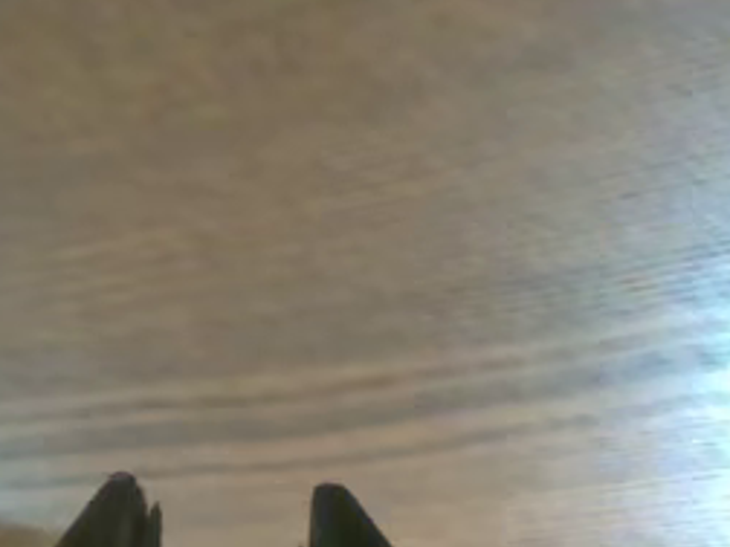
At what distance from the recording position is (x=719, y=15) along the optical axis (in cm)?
19.1

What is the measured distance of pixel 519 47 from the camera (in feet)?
0.639

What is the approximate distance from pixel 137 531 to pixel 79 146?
5.51 inches

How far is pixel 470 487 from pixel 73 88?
135mm

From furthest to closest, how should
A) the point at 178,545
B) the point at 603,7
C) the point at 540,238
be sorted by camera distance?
the point at 178,545 → the point at 540,238 → the point at 603,7

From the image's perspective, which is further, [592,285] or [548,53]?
[592,285]

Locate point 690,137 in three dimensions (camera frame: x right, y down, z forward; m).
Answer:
(0.065, -0.028, 0.201)

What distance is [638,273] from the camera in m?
0.215

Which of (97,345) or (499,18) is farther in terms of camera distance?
(97,345)

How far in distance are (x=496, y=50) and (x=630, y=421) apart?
0.092 metres

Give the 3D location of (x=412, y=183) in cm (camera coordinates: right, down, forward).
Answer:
(1.0, -2.0, 20.8)

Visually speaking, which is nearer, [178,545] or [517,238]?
[517,238]

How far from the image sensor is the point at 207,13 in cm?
19.3

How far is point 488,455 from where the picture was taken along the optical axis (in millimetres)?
236

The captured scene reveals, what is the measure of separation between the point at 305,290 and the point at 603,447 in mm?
78

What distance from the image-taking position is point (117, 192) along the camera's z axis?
0.694 feet

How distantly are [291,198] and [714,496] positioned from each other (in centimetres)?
12.1

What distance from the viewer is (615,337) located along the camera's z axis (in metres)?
0.221

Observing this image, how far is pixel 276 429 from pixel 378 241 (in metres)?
0.057

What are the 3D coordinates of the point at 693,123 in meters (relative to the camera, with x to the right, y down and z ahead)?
(0.065, -0.031, 0.200)

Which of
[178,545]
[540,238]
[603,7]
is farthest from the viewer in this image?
[178,545]

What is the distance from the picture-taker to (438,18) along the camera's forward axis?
0.193m

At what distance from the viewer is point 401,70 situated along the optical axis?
0.198 m
